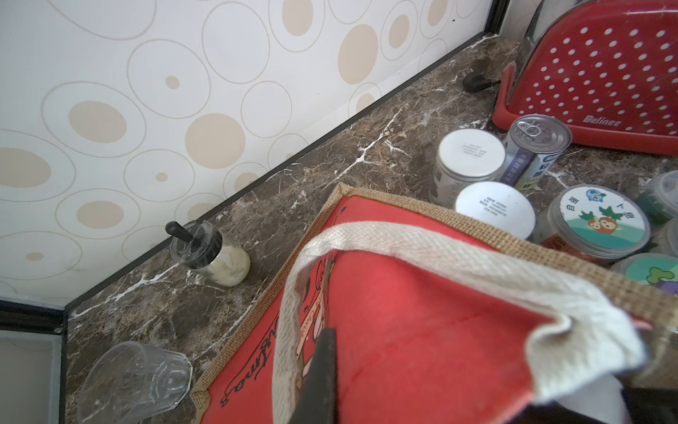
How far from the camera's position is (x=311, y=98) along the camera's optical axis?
0.50 m

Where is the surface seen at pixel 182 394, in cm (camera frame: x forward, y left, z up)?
(32.7, 21.3, -23.7)

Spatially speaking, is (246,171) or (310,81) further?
(246,171)

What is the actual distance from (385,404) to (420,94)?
604mm

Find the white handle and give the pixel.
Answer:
(404, 246)

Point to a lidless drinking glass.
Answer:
(135, 377)

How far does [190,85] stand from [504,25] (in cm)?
78.7

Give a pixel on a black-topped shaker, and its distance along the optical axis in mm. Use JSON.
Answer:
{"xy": [209, 253], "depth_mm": 324}

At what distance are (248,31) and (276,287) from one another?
375 millimetres

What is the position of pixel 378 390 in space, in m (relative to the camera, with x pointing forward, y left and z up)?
(0.067, -0.012, -0.047)

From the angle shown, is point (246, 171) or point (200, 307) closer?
point (200, 307)

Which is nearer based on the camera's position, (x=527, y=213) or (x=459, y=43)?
(x=527, y=213)

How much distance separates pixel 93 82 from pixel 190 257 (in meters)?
0.25

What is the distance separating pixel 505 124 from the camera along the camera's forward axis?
43.6cm

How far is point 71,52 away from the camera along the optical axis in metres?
0.28

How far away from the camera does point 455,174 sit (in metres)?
0.32

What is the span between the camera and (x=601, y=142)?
386mm

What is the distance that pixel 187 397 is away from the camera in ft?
1.08

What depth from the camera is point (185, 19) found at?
1.049 ft

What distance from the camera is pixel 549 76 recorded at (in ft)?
1.17
